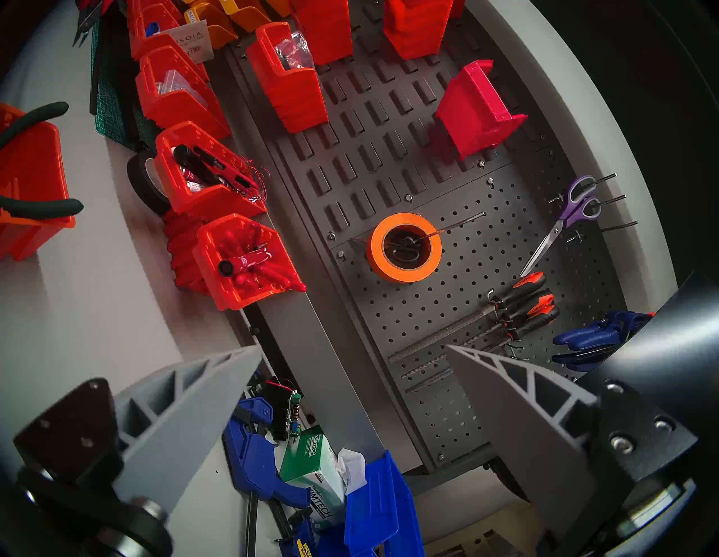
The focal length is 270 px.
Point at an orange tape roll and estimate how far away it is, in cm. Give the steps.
Position in the image: (403, 262)
Opposite edges: (366, 248), (441, 248)
Size in pixels = 441 - 366 = 75 px
Actual size ≈ 12.4 cm
Distance = focal length × actual size / size in pixels = 270 × 12.4 / 75 = 44.6 cm
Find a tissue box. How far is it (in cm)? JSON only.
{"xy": [308, 463], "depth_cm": 39.1}
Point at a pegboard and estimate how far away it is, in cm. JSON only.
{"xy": [380, 159], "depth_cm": 48.1}
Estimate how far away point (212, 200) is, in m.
0.33
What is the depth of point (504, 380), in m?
0.07
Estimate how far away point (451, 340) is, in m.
0.47
